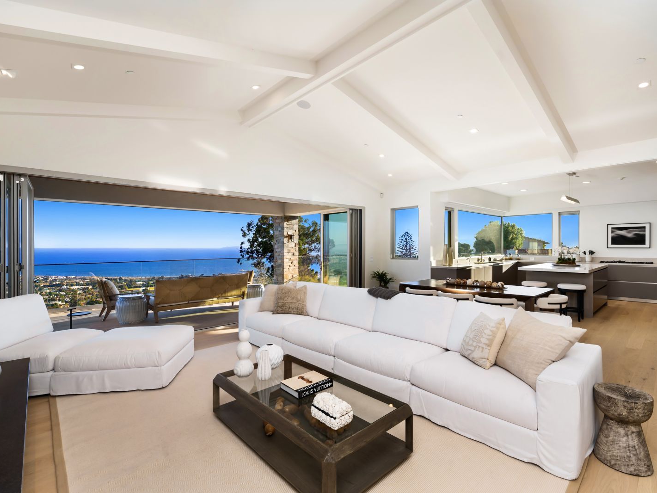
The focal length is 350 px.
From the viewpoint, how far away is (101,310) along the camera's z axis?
251 inches

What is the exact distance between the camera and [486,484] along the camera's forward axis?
1.86 metres

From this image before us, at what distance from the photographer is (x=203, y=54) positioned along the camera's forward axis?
10.3ft

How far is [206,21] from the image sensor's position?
2919mm

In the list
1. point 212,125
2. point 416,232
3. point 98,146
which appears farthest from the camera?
point 416,232

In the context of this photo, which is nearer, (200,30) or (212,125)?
(200,30)

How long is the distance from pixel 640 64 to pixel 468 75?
151cm

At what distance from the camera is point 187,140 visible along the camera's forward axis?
16.4 ft

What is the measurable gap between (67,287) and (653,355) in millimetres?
9015

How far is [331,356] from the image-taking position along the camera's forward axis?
3260mm

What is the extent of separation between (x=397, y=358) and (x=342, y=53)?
2898 millimetres

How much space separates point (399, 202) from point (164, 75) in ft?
17.1

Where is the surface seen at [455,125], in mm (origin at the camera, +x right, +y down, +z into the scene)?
(1816, -1721, 4905)

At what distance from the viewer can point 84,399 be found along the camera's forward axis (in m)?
2.93

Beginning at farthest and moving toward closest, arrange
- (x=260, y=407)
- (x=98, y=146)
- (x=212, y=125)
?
(x=212, y=125) → (x=98, y=146) → (x=260, y=407)

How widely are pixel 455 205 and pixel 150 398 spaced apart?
22.7 feet

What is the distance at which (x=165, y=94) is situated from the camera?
422 cm

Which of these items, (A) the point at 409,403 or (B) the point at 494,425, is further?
(A) the point at 409,403

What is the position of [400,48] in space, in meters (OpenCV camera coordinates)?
(0.72, -1.98, 3.47)

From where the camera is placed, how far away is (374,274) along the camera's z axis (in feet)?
25.2

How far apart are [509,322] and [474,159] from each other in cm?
416

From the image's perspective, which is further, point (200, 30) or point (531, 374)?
point (200, 30)

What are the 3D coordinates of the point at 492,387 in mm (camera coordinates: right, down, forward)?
(1021, 877, 2137)
